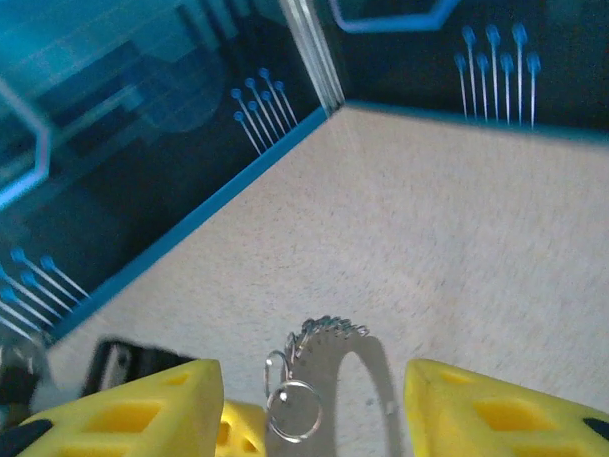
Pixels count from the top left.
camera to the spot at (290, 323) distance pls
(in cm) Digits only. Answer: 47.9
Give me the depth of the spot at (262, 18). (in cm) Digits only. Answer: 74.4
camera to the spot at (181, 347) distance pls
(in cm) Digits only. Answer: 51.9
